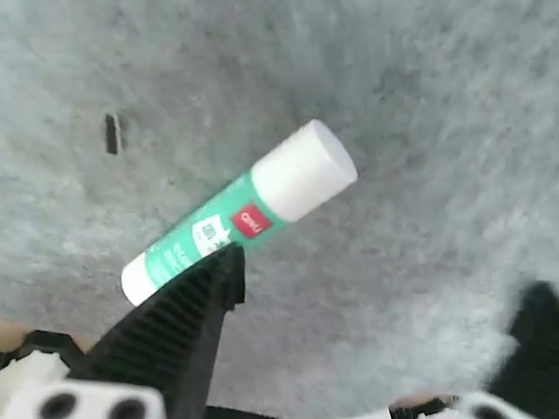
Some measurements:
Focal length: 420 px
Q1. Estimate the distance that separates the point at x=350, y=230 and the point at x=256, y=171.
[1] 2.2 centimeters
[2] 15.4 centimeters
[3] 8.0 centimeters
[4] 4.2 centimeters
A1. [4] 4.2 centimeters

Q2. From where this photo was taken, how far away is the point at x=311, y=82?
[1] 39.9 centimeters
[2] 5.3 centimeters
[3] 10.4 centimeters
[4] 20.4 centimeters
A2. [3] 10.4 centimeters

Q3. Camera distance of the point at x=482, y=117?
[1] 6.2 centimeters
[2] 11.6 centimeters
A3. [2] 11.6 centimeters

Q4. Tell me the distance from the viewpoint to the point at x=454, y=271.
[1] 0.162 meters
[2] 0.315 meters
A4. [1] 0.162 meters

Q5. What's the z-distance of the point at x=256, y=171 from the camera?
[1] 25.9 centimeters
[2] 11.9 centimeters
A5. [2] 11.9 centimeters

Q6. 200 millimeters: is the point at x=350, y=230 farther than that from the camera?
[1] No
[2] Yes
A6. [1] No

